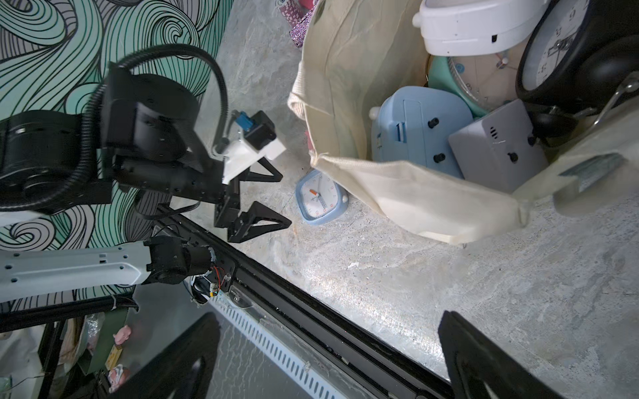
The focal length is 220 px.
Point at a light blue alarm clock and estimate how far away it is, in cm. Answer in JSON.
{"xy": [322, 198], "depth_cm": 42.0}
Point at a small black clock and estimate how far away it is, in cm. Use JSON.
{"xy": [580, 25], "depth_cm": 14.7}
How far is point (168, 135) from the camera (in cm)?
22.0
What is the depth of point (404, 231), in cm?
36.7
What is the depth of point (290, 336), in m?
0.423
